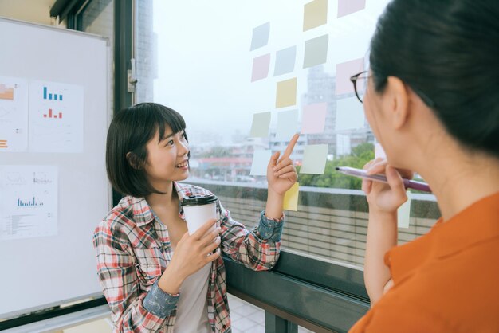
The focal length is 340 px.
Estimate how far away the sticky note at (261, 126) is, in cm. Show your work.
Edges: (262, 112), (258, 137)
Physical size ≈ 9.4 cm
Apparent size = sqrt((262 - 258)^2 + (137 - 112)^2) = 25 px
Distance = focal length * physical size / apparent size = 340 * 9.4 / 25 = 127.8 cm
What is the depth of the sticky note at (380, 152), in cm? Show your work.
Edges: (377, 142), (377, 158)
Physical size ≈ 4.3 cm
Apparent size = 158 - 142 = 16 px
Distance = focal length * physical size / apparent size = 340 * 4.3 / 16 = 91.4 cm
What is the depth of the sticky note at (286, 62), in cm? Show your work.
Edges: (295, 46), (274, 75)
Physical size ≈ 12.4 cm
Apparent size = sqrt((295 - 274)^2 + (75 - 46)^2) = 36 px
Distance = focal length * physical size / apparent size = 340 * 12.4 / 36 = 117.1 cm
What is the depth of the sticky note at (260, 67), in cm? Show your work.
Edges: (269, 53), (251, 81)
Physical size ≈ 12.2 cm
Apparent size = sqrt((269 - 251)^2 + (81 - 53)^2) = 33 px
Distance = focal length * physical size / apparent size = 340 * 12.2 / 33 = 125.7 cm
